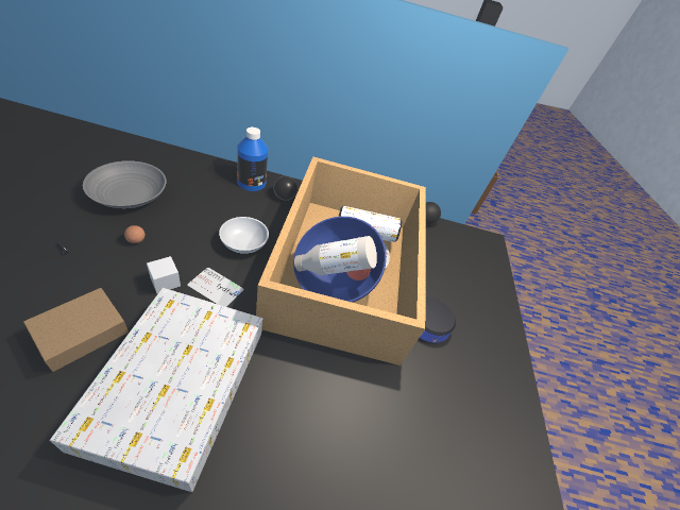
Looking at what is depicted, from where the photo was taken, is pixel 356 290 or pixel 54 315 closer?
pixel 54 315

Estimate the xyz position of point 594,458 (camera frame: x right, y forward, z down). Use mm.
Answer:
(959, 1388, 767)

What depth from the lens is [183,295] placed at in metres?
0.592

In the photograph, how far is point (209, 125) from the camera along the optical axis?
4.016 ft

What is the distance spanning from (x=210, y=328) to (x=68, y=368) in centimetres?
20.3

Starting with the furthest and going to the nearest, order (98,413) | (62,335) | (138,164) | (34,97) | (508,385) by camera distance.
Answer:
(34,97) → (138,164) → (508,385) → (62,335) → (98,413)

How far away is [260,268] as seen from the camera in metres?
0.726

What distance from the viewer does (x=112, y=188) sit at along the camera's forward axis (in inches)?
31.02

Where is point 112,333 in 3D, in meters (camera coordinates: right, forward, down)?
(-0.346, 0.558, 0.118)

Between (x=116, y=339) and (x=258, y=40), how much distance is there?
85.5 centimetres

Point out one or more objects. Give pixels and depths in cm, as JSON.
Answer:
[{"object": "bowl", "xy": [124, 184], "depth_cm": 80.4}, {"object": "bottle", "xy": [252, 160], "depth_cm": 82.1}, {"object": "can", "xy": [438, 321], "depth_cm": 68.0}]

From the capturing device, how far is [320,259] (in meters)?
0.635

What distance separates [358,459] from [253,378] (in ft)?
0.642

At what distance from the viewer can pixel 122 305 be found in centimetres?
61.4

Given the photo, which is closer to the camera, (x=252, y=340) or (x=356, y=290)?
(x=252, y=340)

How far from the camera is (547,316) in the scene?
1.847 meters

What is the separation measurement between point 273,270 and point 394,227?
0.992 feet

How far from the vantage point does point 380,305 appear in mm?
719
